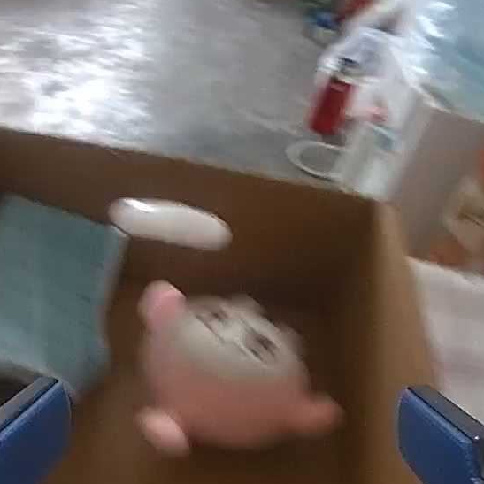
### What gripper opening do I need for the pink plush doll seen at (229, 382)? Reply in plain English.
For the pink plush doll seen at (229, 382), the width is 93 mm.

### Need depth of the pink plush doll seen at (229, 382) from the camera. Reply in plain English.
The camera is separated from the pink plush doll seen at (229, 382) by 365 mm.

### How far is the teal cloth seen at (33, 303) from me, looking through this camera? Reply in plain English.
The distance between the lens and the teal cloth seen at (33, 303) is 374 mm.

